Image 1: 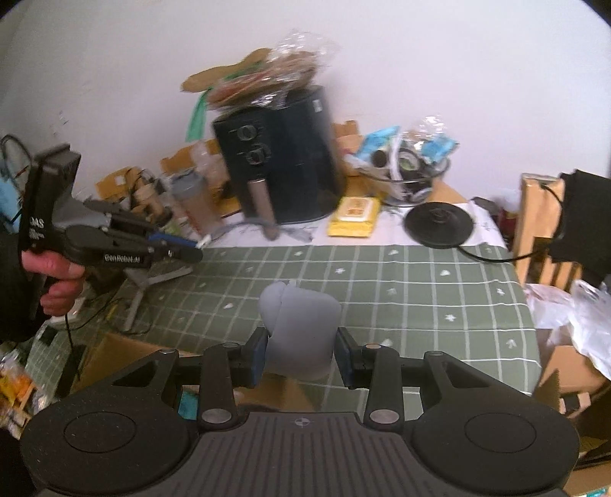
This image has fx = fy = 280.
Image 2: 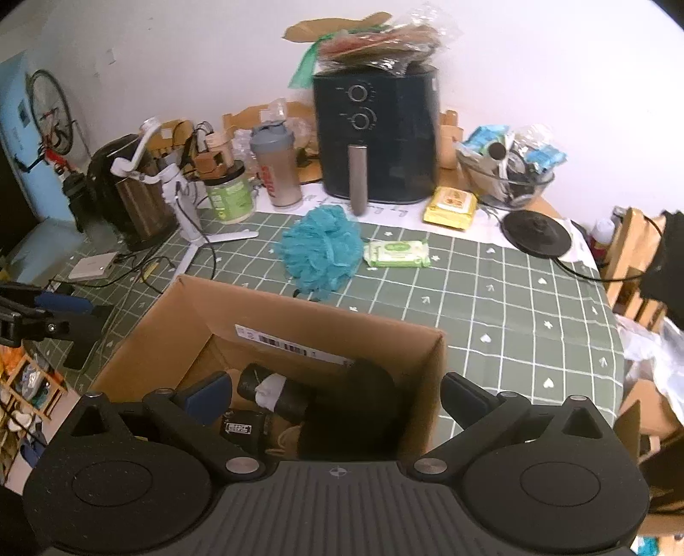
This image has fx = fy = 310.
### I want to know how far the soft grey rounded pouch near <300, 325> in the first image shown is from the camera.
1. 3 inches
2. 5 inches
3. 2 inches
2

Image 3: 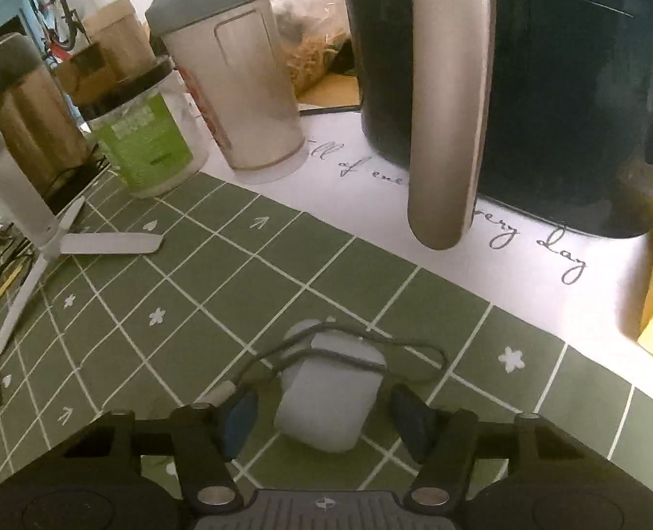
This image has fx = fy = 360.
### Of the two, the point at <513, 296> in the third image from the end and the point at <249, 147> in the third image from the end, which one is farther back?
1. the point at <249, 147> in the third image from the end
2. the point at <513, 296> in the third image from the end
1

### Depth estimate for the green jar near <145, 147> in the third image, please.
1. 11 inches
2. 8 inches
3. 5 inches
1

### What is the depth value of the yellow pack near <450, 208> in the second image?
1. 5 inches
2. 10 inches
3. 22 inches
3

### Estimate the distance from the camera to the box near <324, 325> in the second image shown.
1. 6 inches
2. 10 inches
2

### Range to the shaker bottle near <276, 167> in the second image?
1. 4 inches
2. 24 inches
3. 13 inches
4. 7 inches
2

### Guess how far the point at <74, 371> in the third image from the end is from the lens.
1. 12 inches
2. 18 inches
2

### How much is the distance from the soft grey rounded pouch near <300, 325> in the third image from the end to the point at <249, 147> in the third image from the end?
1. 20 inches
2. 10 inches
1

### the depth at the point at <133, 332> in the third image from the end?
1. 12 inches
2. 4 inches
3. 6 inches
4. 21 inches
4

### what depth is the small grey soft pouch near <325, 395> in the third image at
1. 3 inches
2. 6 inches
2

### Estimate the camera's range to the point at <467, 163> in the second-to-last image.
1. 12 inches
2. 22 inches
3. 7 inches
2

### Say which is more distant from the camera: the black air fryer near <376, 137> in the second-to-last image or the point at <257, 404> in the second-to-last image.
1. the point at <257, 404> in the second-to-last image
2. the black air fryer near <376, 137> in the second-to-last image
2

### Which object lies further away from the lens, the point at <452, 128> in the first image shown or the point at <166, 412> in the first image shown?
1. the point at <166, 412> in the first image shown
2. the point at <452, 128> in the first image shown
2

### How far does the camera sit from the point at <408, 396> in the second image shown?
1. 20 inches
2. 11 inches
2

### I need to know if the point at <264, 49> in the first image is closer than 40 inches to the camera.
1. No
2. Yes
2

